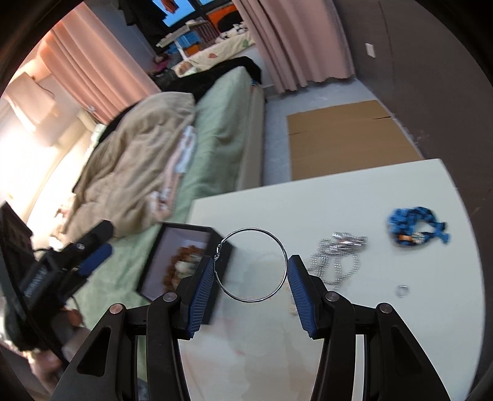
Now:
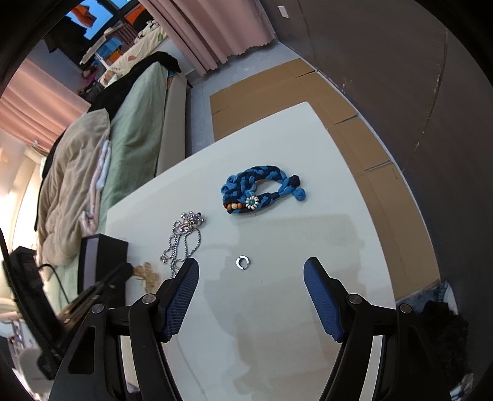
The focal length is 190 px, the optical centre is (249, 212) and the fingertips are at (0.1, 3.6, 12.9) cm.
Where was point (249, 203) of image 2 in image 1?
[415, 238]
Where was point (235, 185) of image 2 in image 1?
[405, 219]
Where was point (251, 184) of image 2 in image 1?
[415, 221]
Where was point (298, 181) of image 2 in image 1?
[444, 226]
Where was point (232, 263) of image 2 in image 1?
[392, 290]
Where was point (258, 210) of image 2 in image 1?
[417, 245]
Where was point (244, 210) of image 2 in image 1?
[410, 243]
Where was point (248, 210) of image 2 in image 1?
[412, 244]
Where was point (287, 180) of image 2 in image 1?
[440, 225]
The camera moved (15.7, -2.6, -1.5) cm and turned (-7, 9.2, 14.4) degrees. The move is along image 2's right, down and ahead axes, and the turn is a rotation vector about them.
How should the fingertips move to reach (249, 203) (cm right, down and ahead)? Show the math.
In image 1: (415, 238)
Lens distortion: too large to triangulate
Estimated depth ≈ 18.8 cm
Right of the camera = (x − centre x) × depth ÷ focal length = (249 − 249) × 18.8 ÷ 190 = 0.0 cm
Down from the camera = (y − centre y) × depth ÷ focal length = (203 − 212) × 18.8 ÷ 190 = -0.9 cm
Offset = (right, down, depth) − fingertips = (0.0, -0.9, 18.8) − (0.1, 3.6, 12.9) = (-0.1, -4.5, 5.9) cm
Would the fingertips close on that exact spot? no
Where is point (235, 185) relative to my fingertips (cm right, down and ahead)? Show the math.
In image 1: (405, 219)
Lens distortion: too large to triangulate
Estimated depth ≈ 19.8 cm
Right of the camera = (x − centre x) × depth ÷ focal length = (235 − 249) × 19.8 ÷ 190 = -1.5 cm
Down from the camera = (y − centre y) × depth ÷ focal length = (185 − 212) × 19.8 ÷ 190 = -2.8 cm
Offset = (right, down, depth) − fingertips = (-1.5, -2.8, 19.8) − (0.1, 3.6, 12.9) = (-1.6, -6.4, 6.9) cm
Would the fingertips close on that exact spot? no
